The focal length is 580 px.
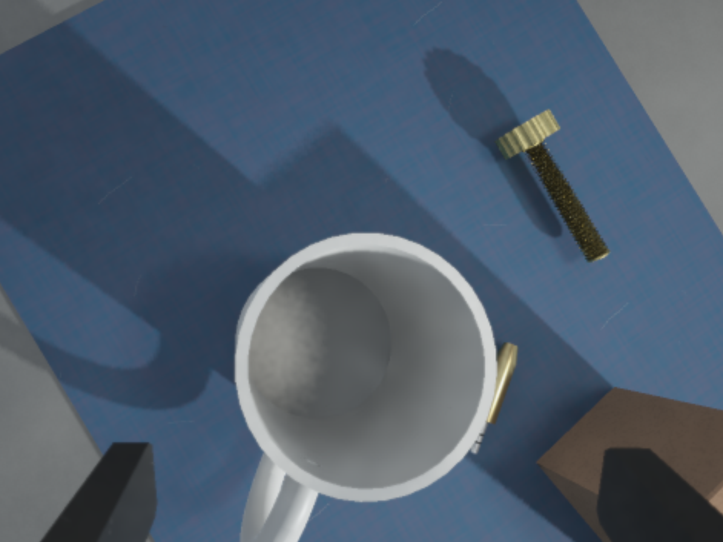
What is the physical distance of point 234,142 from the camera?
0.777 ft

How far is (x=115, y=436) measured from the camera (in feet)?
0.722

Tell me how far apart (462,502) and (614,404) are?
0.074 m

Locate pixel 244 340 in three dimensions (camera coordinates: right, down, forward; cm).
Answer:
(-2.9, 1.7, 14.1)

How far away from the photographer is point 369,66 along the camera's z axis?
0.251 m

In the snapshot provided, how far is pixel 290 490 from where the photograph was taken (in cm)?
15.4

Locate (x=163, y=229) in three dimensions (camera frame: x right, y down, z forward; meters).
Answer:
(-0.080, -0.017, 0.229)

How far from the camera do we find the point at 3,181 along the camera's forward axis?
0.216 metres

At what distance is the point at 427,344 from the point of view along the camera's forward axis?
0.198 meters

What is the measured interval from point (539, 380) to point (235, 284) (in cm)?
13.4

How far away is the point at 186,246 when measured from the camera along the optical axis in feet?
0.755

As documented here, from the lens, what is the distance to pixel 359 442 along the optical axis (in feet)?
0.624
